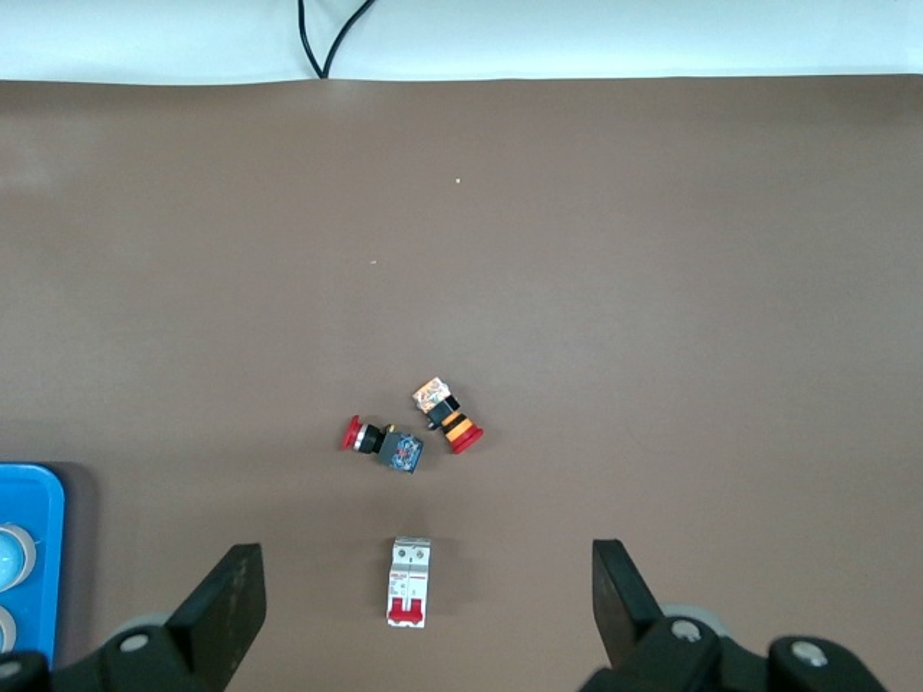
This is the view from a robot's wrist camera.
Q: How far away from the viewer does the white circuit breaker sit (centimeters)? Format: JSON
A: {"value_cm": 51.7}
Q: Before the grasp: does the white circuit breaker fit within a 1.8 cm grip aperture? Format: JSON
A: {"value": false}
